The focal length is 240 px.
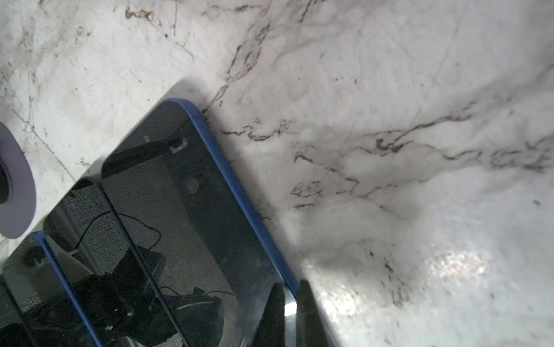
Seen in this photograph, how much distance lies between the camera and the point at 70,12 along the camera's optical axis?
0.134 m

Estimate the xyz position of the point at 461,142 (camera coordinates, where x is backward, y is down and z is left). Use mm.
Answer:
(-79, -10, -63)

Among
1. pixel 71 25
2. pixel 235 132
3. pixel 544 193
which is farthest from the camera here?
pixel 71 25

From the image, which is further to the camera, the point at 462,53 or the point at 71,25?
the point at 71,25

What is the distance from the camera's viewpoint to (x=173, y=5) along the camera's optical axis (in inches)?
4.32

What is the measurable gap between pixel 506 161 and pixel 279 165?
80mm

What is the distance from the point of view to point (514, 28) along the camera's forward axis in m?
0.068

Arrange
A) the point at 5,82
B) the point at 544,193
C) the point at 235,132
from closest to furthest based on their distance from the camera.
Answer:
the point at 544,193 → the point at 235,132 → the point at 5,82

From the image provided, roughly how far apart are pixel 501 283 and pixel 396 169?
1.99 inches

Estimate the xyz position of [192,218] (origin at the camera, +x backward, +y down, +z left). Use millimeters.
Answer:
(-115, 19, 39)

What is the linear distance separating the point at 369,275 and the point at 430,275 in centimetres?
2.2

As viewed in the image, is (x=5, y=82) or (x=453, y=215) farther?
(x=5, y=82)

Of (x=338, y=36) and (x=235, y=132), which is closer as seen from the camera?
(x=338, y=36)

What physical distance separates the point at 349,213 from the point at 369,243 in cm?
1.4

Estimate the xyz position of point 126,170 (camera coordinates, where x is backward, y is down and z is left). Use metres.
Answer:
(-0.124, -0.002, 0.076)

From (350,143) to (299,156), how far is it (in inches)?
0.85

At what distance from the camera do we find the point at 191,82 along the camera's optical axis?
113 millimetres

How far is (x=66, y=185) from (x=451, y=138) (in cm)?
21.5

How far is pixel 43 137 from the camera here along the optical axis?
0.163 m

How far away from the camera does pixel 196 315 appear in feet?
0.414

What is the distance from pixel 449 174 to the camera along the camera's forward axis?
0.082 m

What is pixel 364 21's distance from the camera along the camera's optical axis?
83mm

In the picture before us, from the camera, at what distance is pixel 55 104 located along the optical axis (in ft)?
0.500
